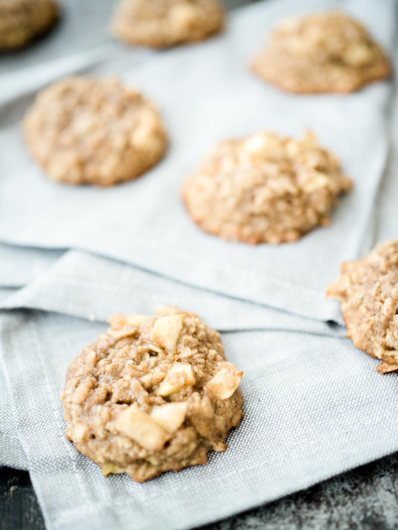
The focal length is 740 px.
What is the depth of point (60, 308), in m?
0.311
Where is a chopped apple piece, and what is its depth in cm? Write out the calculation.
Location: (141, 428)
Edge pixels: (120, 414), (164, 444)
Size in pixels = sqrt((164 - 120)^2 + (444 - 414)^2) = 53 px
True size: about 1.8 cm
Depth = focal length * true size / size in pixels = 740 * 1.8 / 53 = 25.1 cm
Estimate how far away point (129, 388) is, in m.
0.266
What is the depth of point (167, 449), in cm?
25.5
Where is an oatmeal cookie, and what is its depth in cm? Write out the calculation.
Location: (152, 395)
Edge pixels: (67, 434), (227, 361)
Size in pixels = sqrt((227 - 67)^2 + (434 - 361)^2) = 176 px
True size: about 6.3 cm
Depth = focal length * true size / size in pixels = 740 * 6.3 / 176 = 26.5 cm
